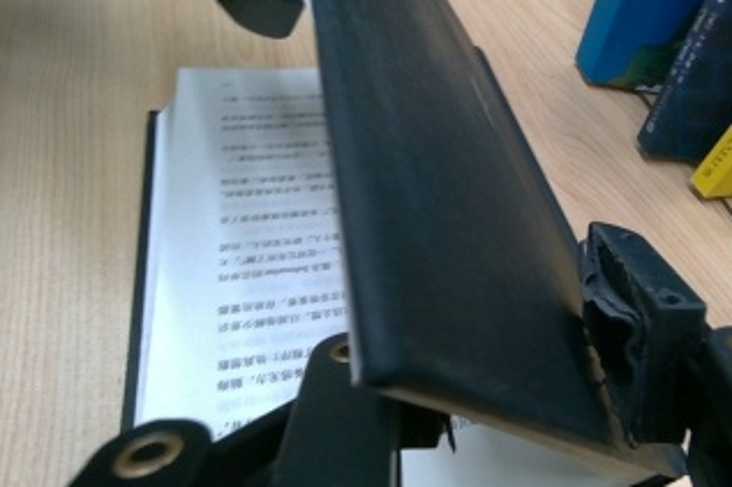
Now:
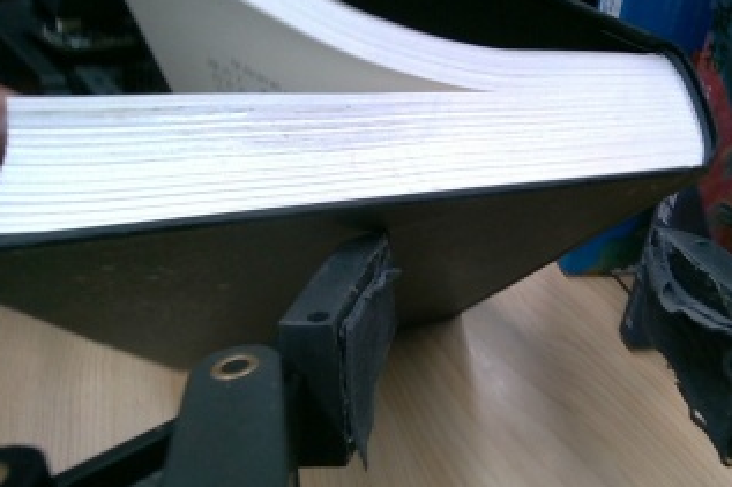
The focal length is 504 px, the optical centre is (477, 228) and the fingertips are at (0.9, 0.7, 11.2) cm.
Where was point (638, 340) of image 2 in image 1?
[656, 149]
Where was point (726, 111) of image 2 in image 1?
out of view
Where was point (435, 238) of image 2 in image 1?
out of view
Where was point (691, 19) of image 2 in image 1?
out of view
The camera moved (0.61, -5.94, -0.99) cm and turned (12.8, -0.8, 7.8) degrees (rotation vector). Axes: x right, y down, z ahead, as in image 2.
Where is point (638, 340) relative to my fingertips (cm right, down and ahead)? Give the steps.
Same point in image 1: (656, 149)
Lens distortion: small
Without the rotation = (656, 149) rotated by (-12.8, 0.8, -7.8) degrees = (657, 238)
Disparity in y = 238 − 340 = -102 px
Pixels from centre = 238 − 228 = 10 px
Depth = (focal length × move down − pixels from centre × move ahead) ÷ disparity = (504 × (-5.94) − 10 × (-0.99)) ÷ (-102) = (-2993.76 − (-9.9)) ÷ (-102) = -2983.86 ÷ (-102) = 29.3 cm
Right of the camera = (x − centre x) × depth ÷ focal length = (638 − 477) × 29.3 ÷ 504 = 9.4 cm
Down from the camera = (y − centre y) × depth ÷ focal length = (340 − 228) × 29.3 ÷ 504 = 6.5 cm
From the fingertips = (right, down, depth) − fingertips = (9.4, 6.5, 29.3) − (0.9, 0.7, 11.2) = (8.5, 5.8, 18.1) cm
Between the fingers? no
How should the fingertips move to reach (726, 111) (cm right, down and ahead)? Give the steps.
Same point in image 1: out of view, so can't triangulate
Depth by eye ≈ 21.0 cm
Right of the camera = (x − centre x) × depth ÷ focal length = (726 − 477) × 21.0 ÷ 504 = 10.4 cm
Down from the camera = (y − centre y) × depth ÷ focal length = (111 − 228) × 21.0 ÷ 504 = -4.9 cm
From the fingertips = (right, down, depth) − fingertips = (10.4, -4.9, 21.0) − (0.9, 0.7, 11.2) = (9.5, -5.6, 9.8) cm
Between the fingers? no
